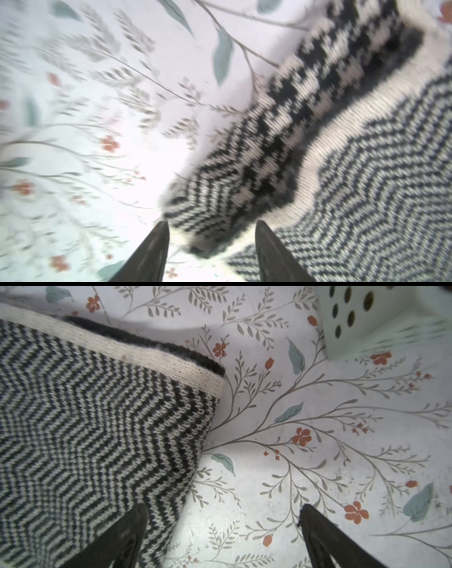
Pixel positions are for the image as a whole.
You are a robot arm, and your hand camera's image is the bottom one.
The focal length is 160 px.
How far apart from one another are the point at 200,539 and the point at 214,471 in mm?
65

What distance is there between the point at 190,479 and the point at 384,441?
17.0 cm

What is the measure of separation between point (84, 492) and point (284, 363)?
0.736 ft

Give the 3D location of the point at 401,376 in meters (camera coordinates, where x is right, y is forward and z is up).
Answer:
(0.149, 0.133, 0.038)

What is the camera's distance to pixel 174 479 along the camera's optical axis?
0.139 m

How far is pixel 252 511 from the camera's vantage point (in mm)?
147

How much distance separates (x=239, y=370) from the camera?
0.148 meters

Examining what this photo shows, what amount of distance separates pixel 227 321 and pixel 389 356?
143mm

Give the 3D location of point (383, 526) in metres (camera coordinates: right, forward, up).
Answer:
(0.136, 0.135, -0.082)

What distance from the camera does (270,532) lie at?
14.5 centimetres

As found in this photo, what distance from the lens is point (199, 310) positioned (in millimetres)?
153

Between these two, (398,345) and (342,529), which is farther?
(342,529)

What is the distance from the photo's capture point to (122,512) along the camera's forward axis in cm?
14.8

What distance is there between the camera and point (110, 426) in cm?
15.0

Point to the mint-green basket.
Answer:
(379, 327)

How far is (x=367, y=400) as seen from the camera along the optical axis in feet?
0.446

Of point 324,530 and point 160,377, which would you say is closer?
point 324,530
